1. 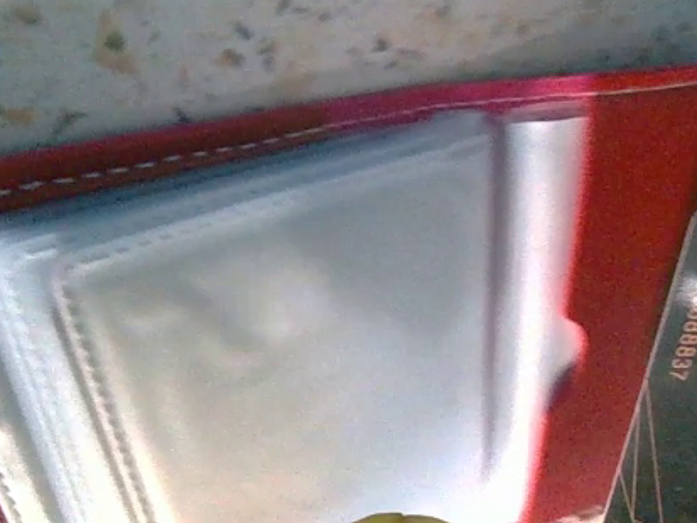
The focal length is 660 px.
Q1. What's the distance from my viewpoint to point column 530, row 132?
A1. approximately 9.8 centimetres

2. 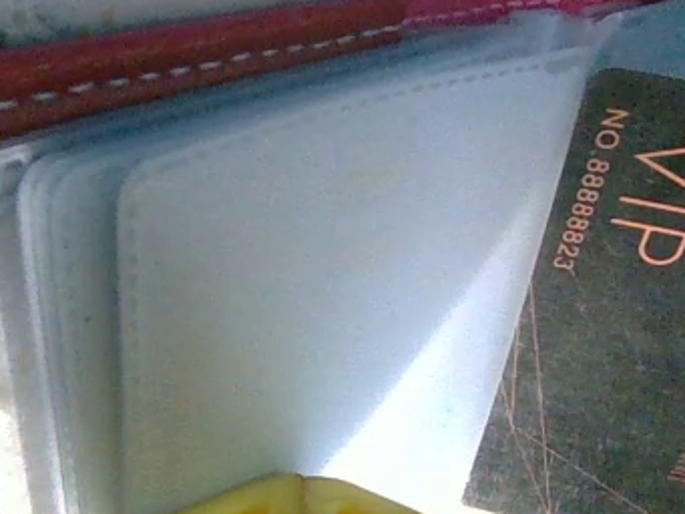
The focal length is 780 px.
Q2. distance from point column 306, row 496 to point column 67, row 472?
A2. approximately 2.7 centimetres

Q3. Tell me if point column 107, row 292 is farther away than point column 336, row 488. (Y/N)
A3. N

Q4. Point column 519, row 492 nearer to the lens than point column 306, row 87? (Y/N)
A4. N

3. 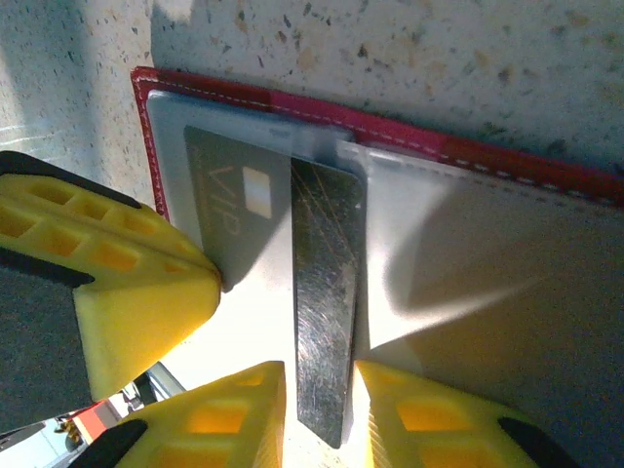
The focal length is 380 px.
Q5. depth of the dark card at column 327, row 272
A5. approximately 8.4 centimetres

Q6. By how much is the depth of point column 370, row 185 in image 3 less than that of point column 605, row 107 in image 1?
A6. 3.0 centimetres

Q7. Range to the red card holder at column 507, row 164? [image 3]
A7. approximately 5.6 centimetres

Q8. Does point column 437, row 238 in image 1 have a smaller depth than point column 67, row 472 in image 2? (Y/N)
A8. N

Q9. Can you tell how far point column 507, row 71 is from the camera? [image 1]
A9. approximately 9.9 centimetres

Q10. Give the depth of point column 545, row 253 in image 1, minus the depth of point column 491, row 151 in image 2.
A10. 2.2 centimetres

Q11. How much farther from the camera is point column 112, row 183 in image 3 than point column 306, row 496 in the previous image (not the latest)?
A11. 9.8 centimetres

